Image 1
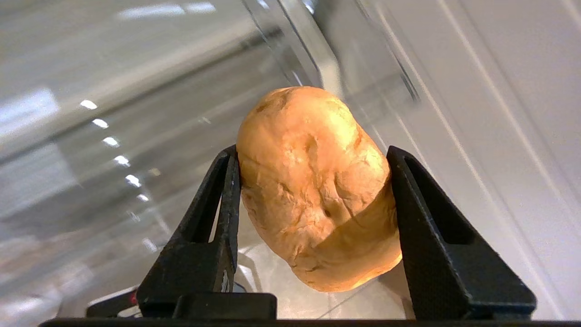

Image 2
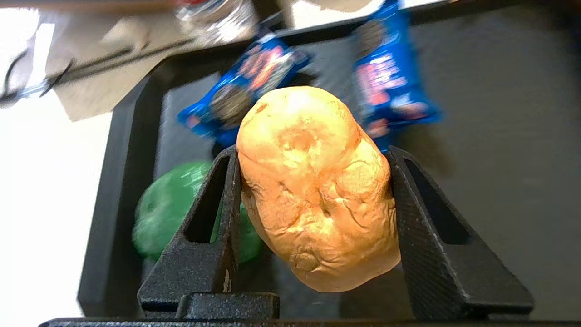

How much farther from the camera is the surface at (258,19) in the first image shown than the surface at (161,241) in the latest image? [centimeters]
16.8 centimetres
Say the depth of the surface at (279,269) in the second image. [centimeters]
22.9 centimetres
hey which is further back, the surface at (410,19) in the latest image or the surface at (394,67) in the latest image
the surface at (410,19) in the latest image
